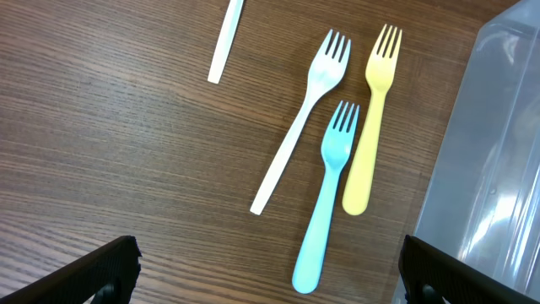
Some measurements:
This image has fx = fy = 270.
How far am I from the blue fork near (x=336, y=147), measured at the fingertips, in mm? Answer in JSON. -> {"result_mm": 149}
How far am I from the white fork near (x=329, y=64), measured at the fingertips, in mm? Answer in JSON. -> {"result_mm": 170}
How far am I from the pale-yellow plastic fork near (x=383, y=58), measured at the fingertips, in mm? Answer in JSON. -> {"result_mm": 204}
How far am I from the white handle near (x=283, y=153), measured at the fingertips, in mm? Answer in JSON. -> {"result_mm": 135}
